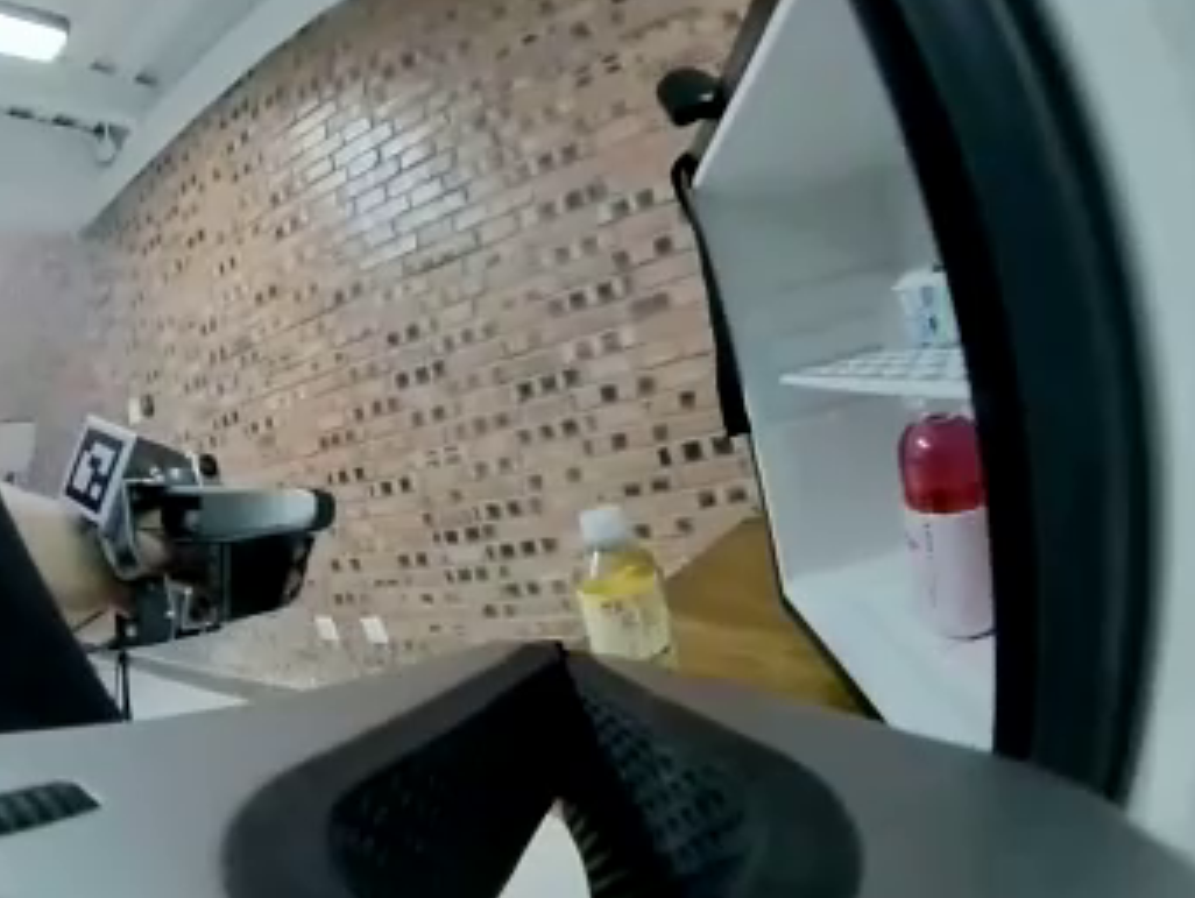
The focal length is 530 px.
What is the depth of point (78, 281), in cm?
229.0
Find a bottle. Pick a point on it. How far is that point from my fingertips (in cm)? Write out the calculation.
Where the fingertips would meet: pixel (529, 632), depth: about 10.7 cm
Bottle: pixel (620, 581), depth: about 36.2 cm
Ahead = object depth - fingertip depth = 36.2 - 10.7 = 25.5 cm
Right of the fingertips: about 4.9 cm
Down from the fingertips: about 8.8 cm
Straight-line distance = sqrt(ahead^2 + right^2 + down^2) = sqrt(25.5^2 + 4.9^2 + 8.8^2) = 27.4 cm
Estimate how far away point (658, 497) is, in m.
1.311
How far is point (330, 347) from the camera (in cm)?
163.8
